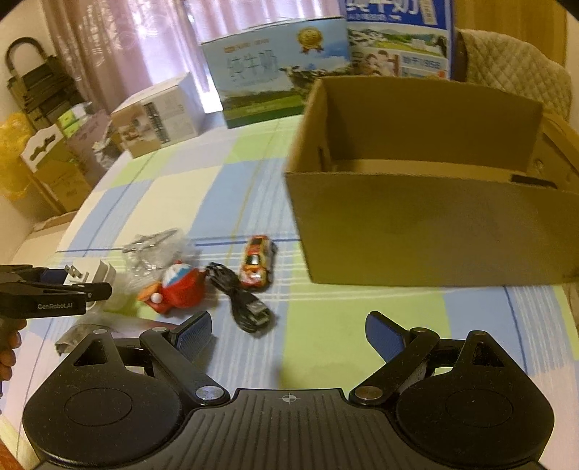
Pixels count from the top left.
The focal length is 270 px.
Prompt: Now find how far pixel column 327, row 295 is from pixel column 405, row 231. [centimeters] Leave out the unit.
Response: 10.0

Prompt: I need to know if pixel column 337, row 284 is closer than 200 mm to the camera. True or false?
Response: false

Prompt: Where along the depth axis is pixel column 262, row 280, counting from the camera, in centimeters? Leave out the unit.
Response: 25.6

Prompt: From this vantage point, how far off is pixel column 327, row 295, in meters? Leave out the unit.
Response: 0.246

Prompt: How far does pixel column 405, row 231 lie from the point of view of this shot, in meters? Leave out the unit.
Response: 0.176

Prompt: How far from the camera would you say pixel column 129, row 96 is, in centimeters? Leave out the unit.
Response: 125.1

